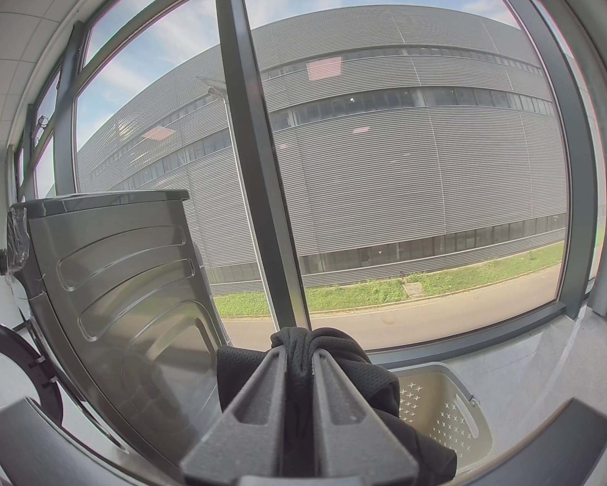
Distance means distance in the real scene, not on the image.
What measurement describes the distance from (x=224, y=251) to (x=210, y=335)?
381 millimetres

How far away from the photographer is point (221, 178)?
695mm

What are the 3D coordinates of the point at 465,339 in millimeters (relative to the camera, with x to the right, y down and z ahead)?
(743, 434, 695)

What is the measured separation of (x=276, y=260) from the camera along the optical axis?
1.947 ft

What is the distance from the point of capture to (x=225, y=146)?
69.3 cm

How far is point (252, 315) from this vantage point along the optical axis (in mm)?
820

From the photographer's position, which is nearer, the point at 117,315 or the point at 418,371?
the point at 117,315

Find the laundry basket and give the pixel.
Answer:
(446,409)

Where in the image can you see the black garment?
(309, 355)

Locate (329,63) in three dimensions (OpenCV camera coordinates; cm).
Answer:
(9.9, -64.2, 55.7)

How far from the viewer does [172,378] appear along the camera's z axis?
0.990ft

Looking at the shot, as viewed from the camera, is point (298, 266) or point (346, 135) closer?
point (346, 135)

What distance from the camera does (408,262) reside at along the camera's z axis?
0.69 meters

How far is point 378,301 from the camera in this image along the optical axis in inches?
29.24

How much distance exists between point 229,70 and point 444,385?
1.04m

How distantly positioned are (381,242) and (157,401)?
0.77 metres

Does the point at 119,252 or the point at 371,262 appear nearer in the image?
the point at 119,252

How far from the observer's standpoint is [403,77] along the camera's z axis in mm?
531

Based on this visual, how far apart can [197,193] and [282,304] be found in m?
0.55
